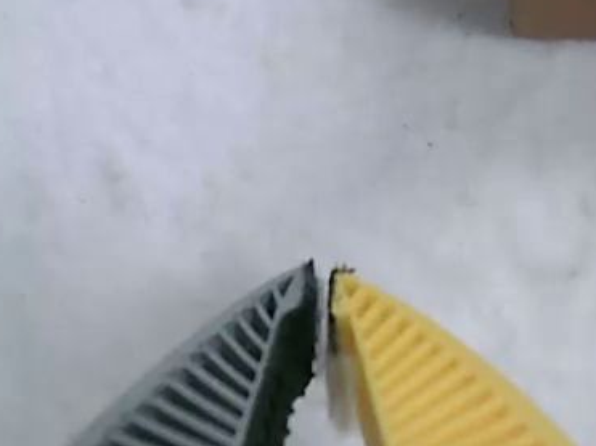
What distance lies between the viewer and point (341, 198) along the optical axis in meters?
0.175

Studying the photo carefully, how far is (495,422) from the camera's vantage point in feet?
0.312

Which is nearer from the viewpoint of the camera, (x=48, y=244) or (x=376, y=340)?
(x=376, y=340)

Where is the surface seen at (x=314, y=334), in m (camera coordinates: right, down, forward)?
(0.003, 0.020, 0.129)

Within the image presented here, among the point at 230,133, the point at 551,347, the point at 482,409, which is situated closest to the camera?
the point at 482,409

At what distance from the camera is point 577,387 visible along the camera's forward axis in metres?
0.146

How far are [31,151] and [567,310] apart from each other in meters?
0.148

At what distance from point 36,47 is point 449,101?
126 millimetres

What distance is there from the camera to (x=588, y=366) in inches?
5.76

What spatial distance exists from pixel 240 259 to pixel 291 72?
0.168 ft

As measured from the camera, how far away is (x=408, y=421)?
0.098m

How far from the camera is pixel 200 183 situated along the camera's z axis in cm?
18.9

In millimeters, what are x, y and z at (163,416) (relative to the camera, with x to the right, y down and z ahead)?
(-17, 25, 98)

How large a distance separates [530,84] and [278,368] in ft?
0.325

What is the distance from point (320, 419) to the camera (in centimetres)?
16.1

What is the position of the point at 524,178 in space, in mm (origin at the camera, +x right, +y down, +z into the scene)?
(52, -10, 162)

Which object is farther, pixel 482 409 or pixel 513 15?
pixel 513 15

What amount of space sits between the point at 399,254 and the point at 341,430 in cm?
4.0

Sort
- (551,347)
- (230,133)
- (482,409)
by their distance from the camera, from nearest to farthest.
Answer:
(482,409) → (551,347) → (230,133)

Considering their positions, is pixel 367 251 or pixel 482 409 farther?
pixel 367 251

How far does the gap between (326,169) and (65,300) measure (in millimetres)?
74

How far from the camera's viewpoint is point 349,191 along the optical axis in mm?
175

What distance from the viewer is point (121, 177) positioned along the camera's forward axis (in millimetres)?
197
